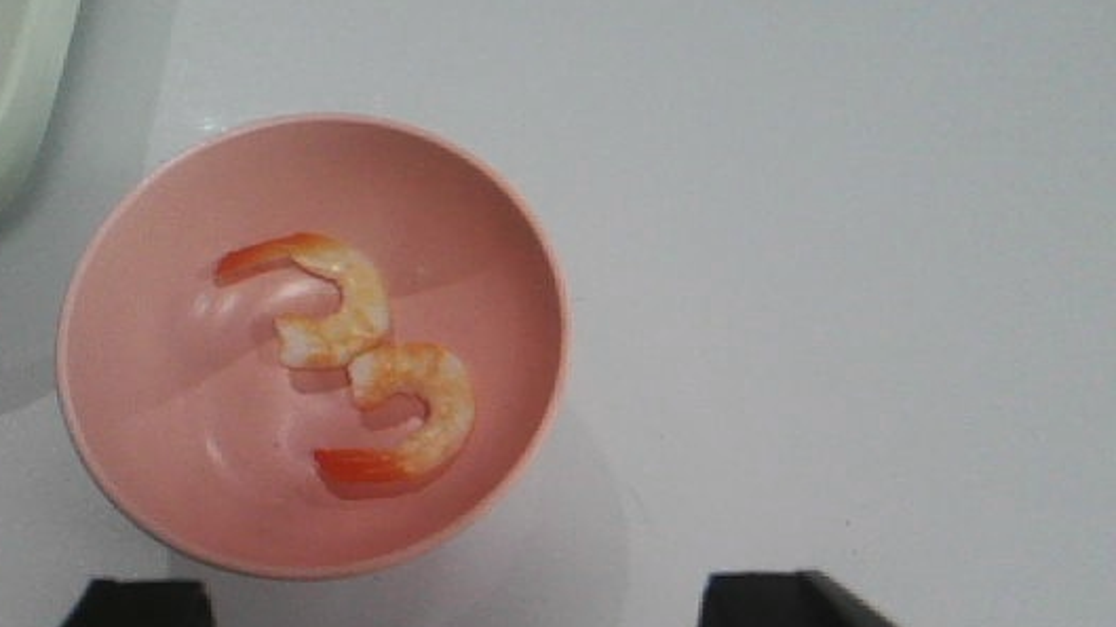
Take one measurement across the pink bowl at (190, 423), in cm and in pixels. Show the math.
Physical span ≈ 13.2 cm
Edges: (58, 347), (566, 347)
Apparent span = 566 - 58 = 508 px
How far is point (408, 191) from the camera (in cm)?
31.3
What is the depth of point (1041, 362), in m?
0.332
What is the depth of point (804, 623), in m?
0.102
